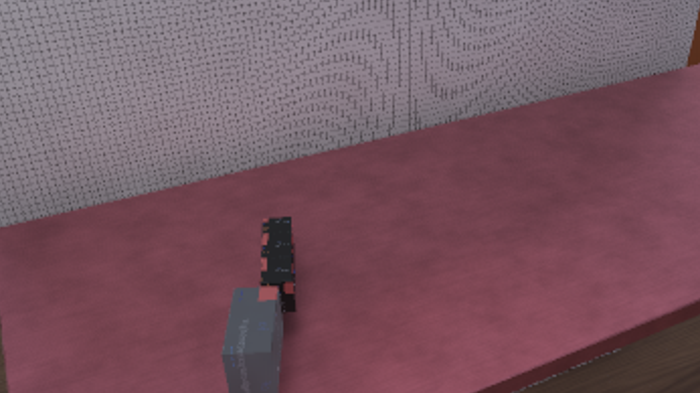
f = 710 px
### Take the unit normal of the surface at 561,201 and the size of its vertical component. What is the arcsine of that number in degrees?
90

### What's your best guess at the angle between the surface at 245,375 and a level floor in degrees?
90

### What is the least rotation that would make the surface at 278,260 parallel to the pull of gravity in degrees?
90

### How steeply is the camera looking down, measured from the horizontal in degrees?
30

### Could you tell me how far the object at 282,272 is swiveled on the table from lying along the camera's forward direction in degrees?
3

